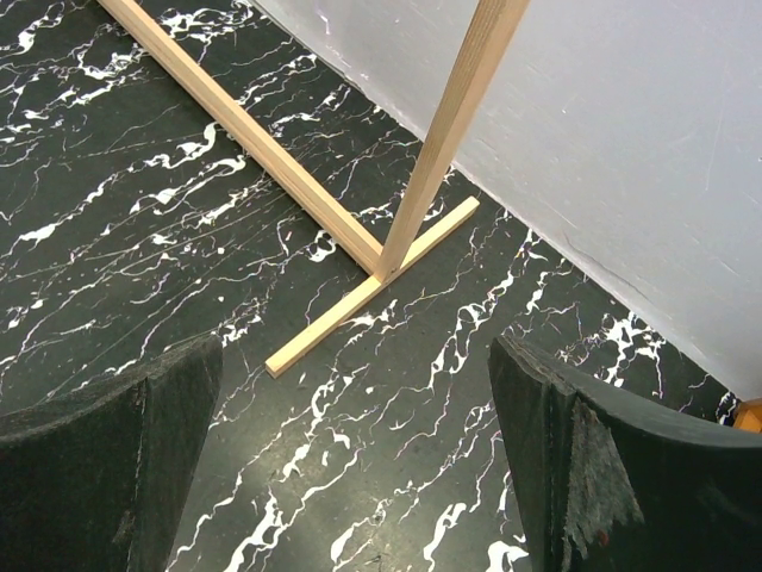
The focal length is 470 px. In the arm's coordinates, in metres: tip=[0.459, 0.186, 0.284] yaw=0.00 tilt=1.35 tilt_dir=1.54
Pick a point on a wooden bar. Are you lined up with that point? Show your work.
Wooden bar: pixel (281, 360)
Going straight down, the gripper lands at: (310, 454)
Gap right in the picture ≈ -0.029 m
Gap up in the picture ≈ 0.070 m
Picture right, in the arm's axes = (cos(yaw), sin(yaw)) = (cos(0.00), sin(0.00)) = (1.000, 0.000)
Picture up, in the arm's axes = (-sin(yaw), cos(yaw)) = (0.000, 1.000)
Move = gap right × picture right + gap up × picture up = -0.029 × (1.000, 0.000) + 0.070 × (0.000, 1.000) = (-0.029, 0.070) m
Target = tip + move = (0.459, 0.186) + (-0.029, 0.070) = (0.430, 0.256) m
Distance to move = √((-0.029)² + 0.070²) = 0.076 m
Lined up (within 0.02 m)? 0.076 ≥ 0.02, so no
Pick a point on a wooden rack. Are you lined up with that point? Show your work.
Wooden rack: pixel (495, 18)
Going straight down, the gripper lands at: (310, 454)
Gap right in the picture ≈ 0.053 m
Gap up in the picture ≈ 0.136 m
Picture right, in the arm's axes = (cos(yaw), sin(yaw)) = (cos(0.00), sin(0.00)) = (1.000, 0.000)
Picture up, in the arm's axes = (-sin(yaw), cos(yaw)) = (0.000, 1.000)
Move = gap right × picture right + gap up × picture up = 0.053 × (1.000, 0.000) + 0.136 × (0.000, 1.000) = (0.053, 0.136) m
Target = tip + move = (0.459, 0.186) + (0.053, 0.136) = (0.512, 0.322) m
Distance to move = √(0.053² + 0.136²) = 0.146 m
Lined up (within 0.02 m)? 0.146 ≥ 0.02, so no
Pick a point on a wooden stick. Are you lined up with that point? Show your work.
Wooden stick: pixel (220, 106)
Going straight down, the gripper lands at: (310, 454)
Gap right in the picture ≈ -0.110 m
Gap up in the picture ≈ 0.319 m
Picture right, in the arm's axes = (cos(yaw), sin(yaw)) = (cos(0.00), sin(0.00)) = (1.000, 0.000)
Picture up, in the arm's axes = (-sin(yaw), cos(yaw)) = (0.000, 1.000)
Move = gap right × picture right + gap up × picture up = -0.110 × (1.000, 0.000) + 0.319 × (0.000, 1.000) = (-0.110, 0.319) m
Target = tip + move = (0.459, 0.186) + (-0.110, 0.319) = (0.349, 0.505) m
Distance to move = √((-0.110)² + 0.319²) = 0.337 m
Lined up (within 0.02 m)? 0.337 ≥ 0.02, so no
